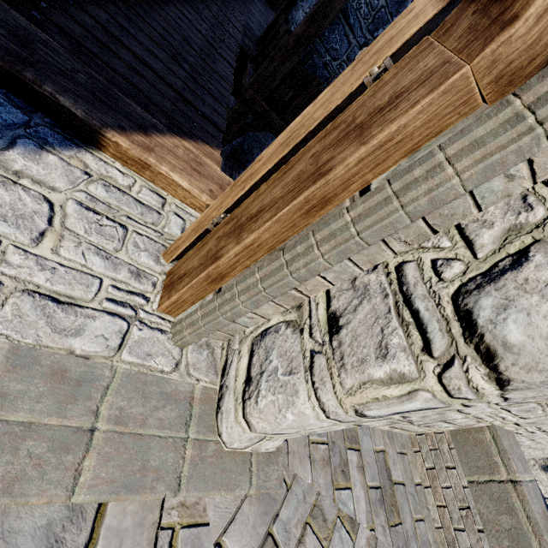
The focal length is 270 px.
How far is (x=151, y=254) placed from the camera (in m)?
2.10

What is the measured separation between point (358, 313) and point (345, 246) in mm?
429

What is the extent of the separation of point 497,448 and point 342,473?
2008 mm

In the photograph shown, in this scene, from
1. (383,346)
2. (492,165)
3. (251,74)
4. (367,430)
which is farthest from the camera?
(251,74)

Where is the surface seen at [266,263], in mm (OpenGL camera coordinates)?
(-37, 55, -1398)

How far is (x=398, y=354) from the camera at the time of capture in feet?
3.82

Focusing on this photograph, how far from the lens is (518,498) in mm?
2869

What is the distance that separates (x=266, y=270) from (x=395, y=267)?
2.08 ft

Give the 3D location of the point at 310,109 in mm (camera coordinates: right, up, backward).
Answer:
(176, 797, -1324)

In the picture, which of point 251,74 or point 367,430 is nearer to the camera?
point 367,430

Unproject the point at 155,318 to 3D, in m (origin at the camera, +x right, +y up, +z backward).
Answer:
(-0.82, -0.31, -1.89)

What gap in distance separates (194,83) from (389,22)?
13.5 feet

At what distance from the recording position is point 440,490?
3336mm

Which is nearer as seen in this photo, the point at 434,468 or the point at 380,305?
the point at 380,305

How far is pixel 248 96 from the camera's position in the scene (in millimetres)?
5809

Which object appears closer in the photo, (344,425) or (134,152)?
(344,425)

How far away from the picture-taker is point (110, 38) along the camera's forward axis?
2645mm

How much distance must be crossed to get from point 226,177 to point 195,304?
1681 millimetres

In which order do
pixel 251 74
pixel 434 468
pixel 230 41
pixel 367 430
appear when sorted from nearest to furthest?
pixel 367 430 < pixel 434 468 < pixel 230 41 < pixel 251 74

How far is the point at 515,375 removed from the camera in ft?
3.05

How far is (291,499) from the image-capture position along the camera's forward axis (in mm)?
2025

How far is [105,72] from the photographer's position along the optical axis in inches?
93.3

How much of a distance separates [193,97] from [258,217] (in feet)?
9.12
